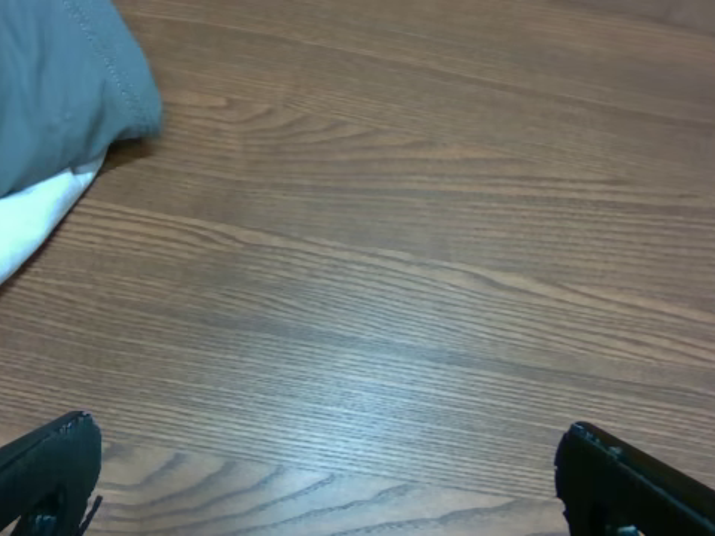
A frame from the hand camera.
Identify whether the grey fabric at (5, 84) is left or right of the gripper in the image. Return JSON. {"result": "left"}
